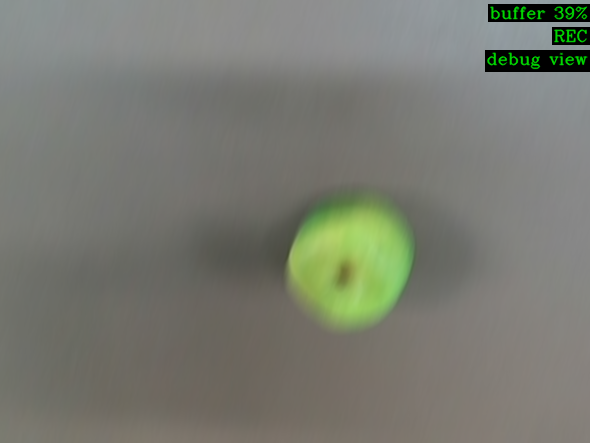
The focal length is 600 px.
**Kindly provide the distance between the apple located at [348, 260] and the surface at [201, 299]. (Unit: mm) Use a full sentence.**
Going straight from the apple located at [348, 260] to the surface at [201, 299] covers 152 mm.

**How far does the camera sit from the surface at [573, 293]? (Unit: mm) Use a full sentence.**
The surface at [573, 293] lies at roughly 399 mm from the camera.

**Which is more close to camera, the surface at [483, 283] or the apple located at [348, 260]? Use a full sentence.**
In the depth comparison of the surface at [483, 283] and the apple located at [348, 260], the closer one is the apple located at [348, 260].

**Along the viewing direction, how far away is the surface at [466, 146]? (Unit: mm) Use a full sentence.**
The z-distance from the camera to the surface at [466, 146] is 388 mm.

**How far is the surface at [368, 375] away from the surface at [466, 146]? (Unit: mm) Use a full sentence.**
As the crow flies, the surface at [368, 375] to the surface at [466, 146] is 187 mm.

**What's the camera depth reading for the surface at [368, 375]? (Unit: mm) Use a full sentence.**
From where the picture was taken, the surface at [368, 375] is about 451 mm away.

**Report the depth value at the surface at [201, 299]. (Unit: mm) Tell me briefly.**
The surface at [201, 299] sits 463 mm from the camera.

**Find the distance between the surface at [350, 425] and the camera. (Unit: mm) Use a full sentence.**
The surface at [350, 425] appears at a camera distance of 468 mm.

